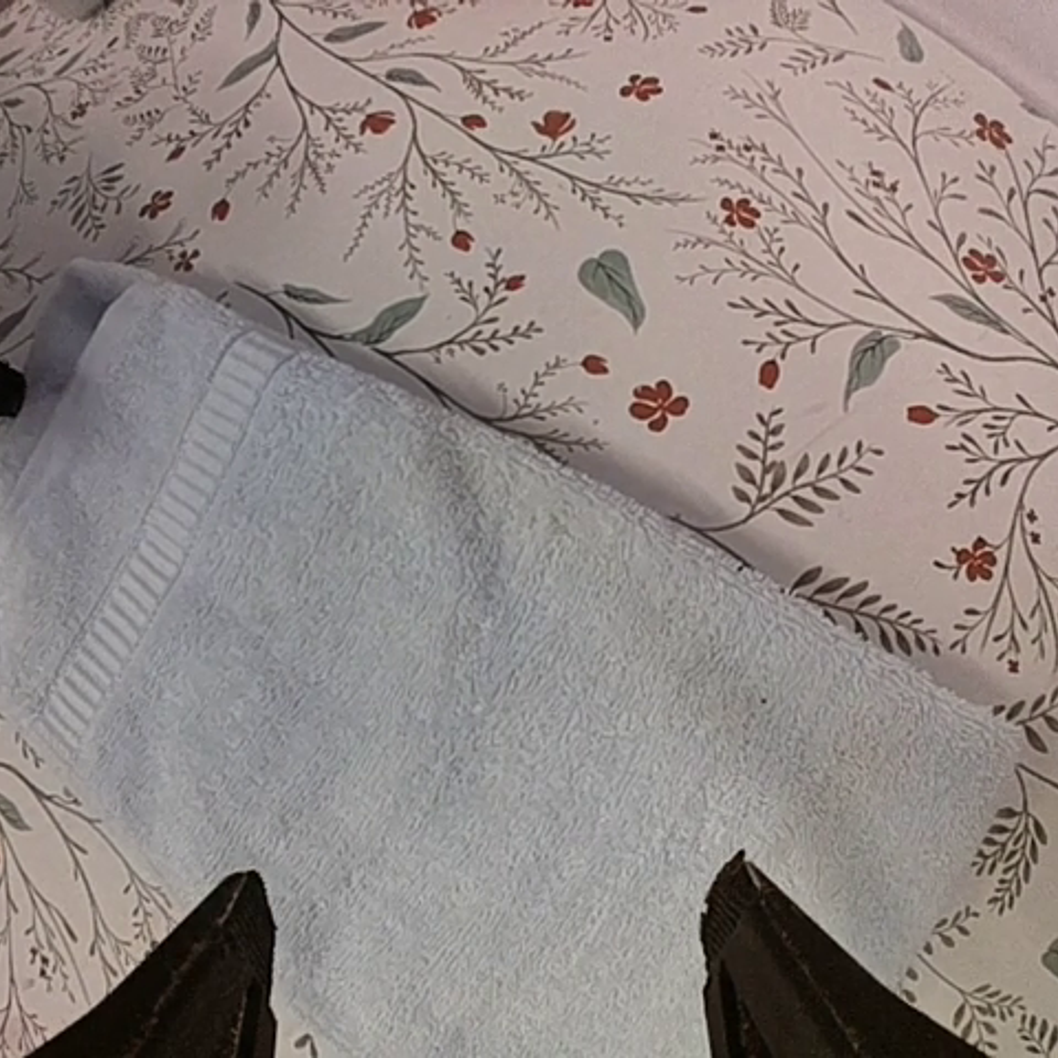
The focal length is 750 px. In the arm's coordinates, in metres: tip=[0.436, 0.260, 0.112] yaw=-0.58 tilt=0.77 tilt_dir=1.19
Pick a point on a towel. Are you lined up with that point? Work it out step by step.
Towel: at (351, 651)
Spot straight below the gripper: (559, 834)
Offset right in the picture ~ -0.056 m
Offset up in the picture ~ 0.051 m
Picture right, in the arm's axes = (cos(yaw), sin(yaw)) = (cos(-0.58), sin(-0.58)) = (0.836, -0.548)
Picture up, in the arm's axes = (-sin(yaw), cos(yaw)) = (0.548, 0.836)
Move = offset right * picture right + offset up * picture up = -0.056 * (0.836, -0.548) + 0.051 * (0.548, 0.836) = (-0.019, 0.073) m
Target = tip + move = (0.436, 0.260) + (-0.019, 0.073) = (0.417, 0.333) m
Length of the move = sqrt((-0.019)**2 + 0.073**2) = 0.075 m
Lined up (within 0.02 m)? 0.075 >= 0.02, so no
